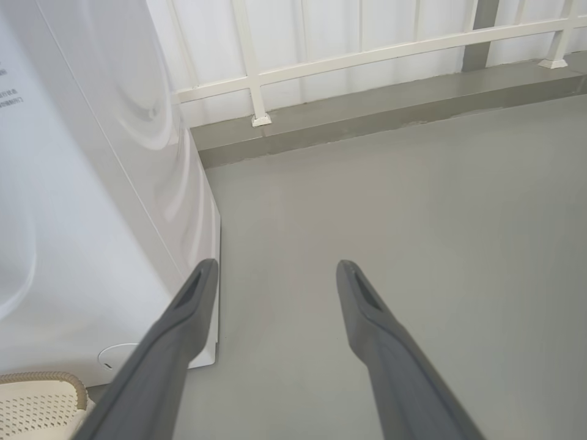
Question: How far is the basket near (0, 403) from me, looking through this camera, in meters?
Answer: 0.382 meters, roughly.

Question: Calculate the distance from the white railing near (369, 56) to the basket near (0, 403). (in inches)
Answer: I'd say 52.3 inches.

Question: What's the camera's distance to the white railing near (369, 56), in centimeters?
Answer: Estimated at 112.1 centimeters.

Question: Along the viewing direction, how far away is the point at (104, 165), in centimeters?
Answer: It's 26.9 centimeters away.

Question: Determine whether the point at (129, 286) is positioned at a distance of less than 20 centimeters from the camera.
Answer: no

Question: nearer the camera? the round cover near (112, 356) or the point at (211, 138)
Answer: That's the round cover near (112, 356).

